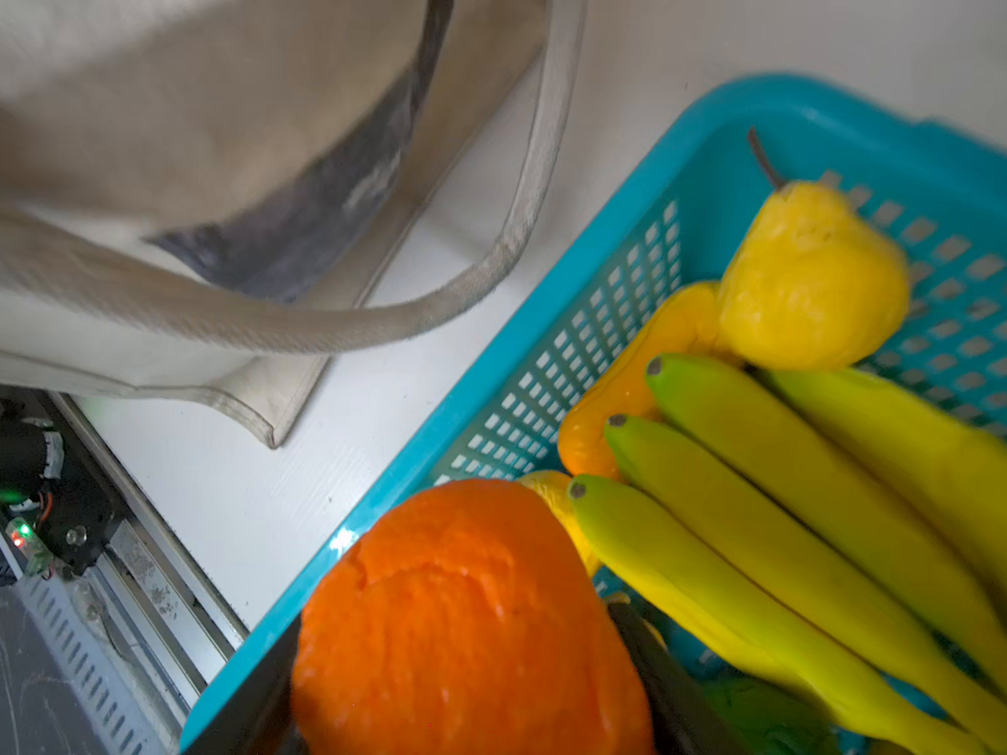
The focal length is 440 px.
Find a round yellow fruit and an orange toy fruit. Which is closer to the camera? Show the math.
Round yellow fruit: pixel (815, 283), depth ≈ 14.6 cm
Orange toy fruit: pixel (464, 670), depth ≈ 6.0 cm
Compare the depths: 6.0 < 14.6
Answer: orange toy fruit
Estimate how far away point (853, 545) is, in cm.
17.7
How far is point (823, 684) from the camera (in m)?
0.173
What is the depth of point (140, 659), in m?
0.315
